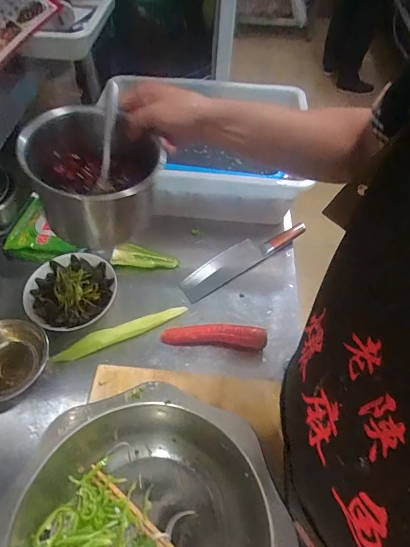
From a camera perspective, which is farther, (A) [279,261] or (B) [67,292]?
(A) [279,261]

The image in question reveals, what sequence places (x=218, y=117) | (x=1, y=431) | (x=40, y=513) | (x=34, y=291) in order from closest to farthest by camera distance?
1. (x=218, y=117)
2. (x=40, y=513)
3. (x=1, y=431)
4. (x=34, y=291)

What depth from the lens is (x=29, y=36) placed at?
23.29 inches

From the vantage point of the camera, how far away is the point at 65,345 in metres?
0.669

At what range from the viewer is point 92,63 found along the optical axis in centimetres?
77.7

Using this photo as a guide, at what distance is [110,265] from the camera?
0.756m

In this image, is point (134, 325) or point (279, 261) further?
point (279, 261)

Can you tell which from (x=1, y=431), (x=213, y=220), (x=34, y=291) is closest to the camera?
(x=1, y=431)

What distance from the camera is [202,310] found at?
2.434 feet

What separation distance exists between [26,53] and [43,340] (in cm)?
49.3

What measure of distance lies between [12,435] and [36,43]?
0.659 m

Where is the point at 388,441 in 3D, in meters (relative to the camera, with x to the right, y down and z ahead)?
(0.108, 0.099, 0.221)

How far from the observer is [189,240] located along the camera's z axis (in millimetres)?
881

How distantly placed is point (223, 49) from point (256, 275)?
57.5cm

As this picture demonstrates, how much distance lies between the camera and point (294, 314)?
73.7 centimetres

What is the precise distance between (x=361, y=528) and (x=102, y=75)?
963 millimetres

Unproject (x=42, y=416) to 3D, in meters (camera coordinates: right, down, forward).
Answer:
(-0.289, 0.254, 0.666)

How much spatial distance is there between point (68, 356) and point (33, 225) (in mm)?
332

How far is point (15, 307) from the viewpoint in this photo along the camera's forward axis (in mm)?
832

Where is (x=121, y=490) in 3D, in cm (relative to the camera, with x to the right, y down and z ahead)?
(-11.7, 30.5, 52.6)

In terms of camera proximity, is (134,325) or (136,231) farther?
(136,231)

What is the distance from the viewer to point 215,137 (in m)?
0.492

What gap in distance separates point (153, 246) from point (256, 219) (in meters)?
0.249
